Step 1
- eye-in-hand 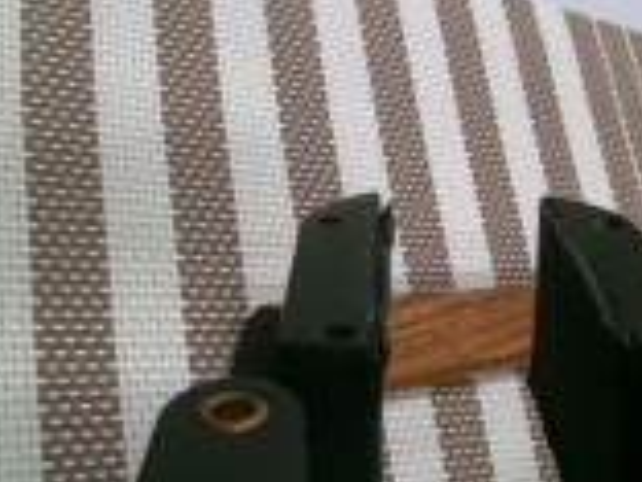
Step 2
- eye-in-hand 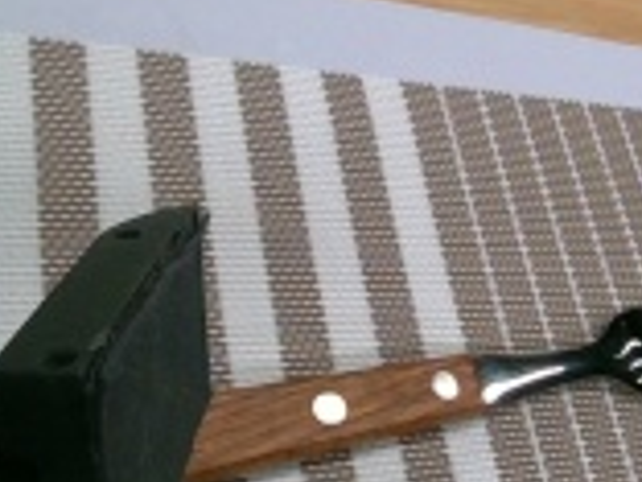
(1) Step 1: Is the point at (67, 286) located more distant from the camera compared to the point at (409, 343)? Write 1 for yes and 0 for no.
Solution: 0
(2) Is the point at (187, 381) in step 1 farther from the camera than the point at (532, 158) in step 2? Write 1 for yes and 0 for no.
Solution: 0
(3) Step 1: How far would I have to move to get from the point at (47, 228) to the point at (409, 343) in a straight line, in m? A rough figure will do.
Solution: Roughly 0.06 meters.
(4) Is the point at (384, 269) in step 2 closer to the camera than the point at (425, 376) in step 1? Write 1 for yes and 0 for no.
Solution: 0
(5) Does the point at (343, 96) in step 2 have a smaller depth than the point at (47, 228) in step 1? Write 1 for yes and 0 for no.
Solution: 0
